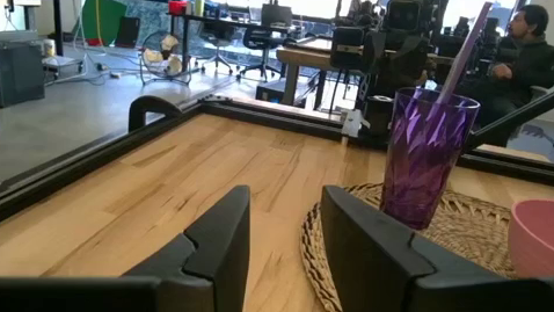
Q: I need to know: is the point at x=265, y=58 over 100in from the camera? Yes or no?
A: Yes.
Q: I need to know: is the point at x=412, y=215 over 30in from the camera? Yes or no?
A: No.
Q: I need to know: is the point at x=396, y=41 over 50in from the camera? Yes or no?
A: No.
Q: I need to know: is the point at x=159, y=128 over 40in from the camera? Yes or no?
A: No.
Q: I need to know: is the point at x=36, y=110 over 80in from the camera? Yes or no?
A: Yes.
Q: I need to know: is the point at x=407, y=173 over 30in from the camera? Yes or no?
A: No.
